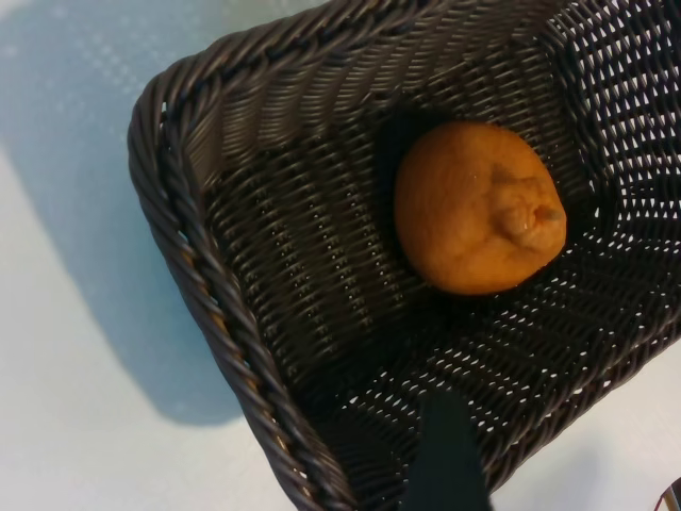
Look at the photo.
Going straight from the orange at pixel (479,208) to pixel (607,116) covers 14.6 centimeters.
Checking the orange at pixel (479,208) against pixel (607,116), the one with less depth is the orange at pixel (479,208).
Depth comparison of pixel (521,358) and pixel (637,246): the farther is pixel (637,246).
Comparing pixel (255,352) and pixel (377,117), the more distant object is pixel (377,117).
